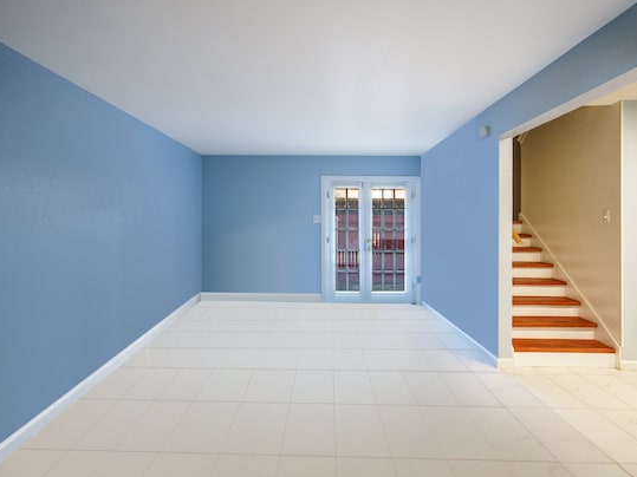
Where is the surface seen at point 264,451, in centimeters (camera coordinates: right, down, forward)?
(-31, 124, 233)

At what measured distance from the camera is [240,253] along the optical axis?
652 centimetres

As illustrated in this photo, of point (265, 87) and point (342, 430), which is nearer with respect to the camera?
point (342, 430)

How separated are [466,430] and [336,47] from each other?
2536 mm

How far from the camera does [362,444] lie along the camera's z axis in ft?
7.84

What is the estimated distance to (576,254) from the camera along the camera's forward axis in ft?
13.6

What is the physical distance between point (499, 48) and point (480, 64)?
0.83 feet

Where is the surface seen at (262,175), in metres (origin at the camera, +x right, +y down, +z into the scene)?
(-0.89, -1.02, 6.53)

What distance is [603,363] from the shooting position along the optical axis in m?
3.57

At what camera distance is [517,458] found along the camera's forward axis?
7.30 ft

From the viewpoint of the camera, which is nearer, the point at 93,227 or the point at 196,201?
the point at 93,227

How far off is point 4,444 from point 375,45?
3128mm

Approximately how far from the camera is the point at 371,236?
21.5 feet

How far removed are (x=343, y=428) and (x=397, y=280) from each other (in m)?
4.24

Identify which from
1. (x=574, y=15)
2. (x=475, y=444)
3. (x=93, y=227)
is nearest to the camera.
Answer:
(x=574, y=15)

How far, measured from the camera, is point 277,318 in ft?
18.0

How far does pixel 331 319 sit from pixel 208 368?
84.9 inches

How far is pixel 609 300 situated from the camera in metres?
3.65

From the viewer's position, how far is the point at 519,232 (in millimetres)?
5293

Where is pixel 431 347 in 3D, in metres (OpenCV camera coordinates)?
(1.21, 1.17, 4.22)

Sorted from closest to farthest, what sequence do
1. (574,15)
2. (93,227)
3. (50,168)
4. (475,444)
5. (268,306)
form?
(574,15)
(475,444)
(50,168)
(93,227)
(268,306)

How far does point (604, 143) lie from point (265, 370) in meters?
3.80

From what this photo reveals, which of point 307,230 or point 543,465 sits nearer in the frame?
point 543,465
